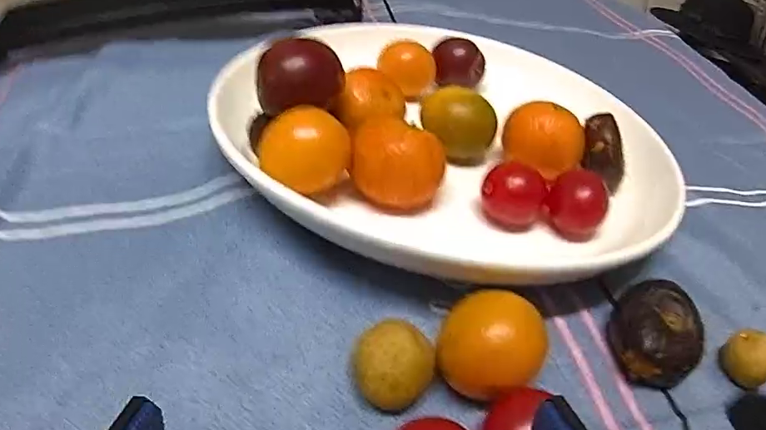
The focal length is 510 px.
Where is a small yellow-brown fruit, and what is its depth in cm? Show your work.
Location: (392, 363)
Edges: (361, 395), (423, 333)
Size in pixels = sqrt((423 - 361)^2 + (395 - 333)^2) = 88 px
Physical size: about 2.8 cm
Distance from the camera = focal length * physical size / size in pixels = 510 * 2.8 / 88 = 16.2 cm
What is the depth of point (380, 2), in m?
0.484
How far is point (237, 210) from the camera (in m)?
0.229
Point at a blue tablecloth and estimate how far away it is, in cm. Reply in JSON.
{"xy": [38, 254], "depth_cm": 20.4}
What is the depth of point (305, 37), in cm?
21.4
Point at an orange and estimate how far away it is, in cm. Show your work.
Location: (492, 343)
Edges: (435, 366), (543, 320)
Size in pixels = sqrt((543 - 435)^2 + (366 - 320)^2) = 117 px
Physical size: about 3.8 cm
Distance from the camera = focal length * physical size / size in pixels = 510 * 3.8 / 117 = 16.6 cm
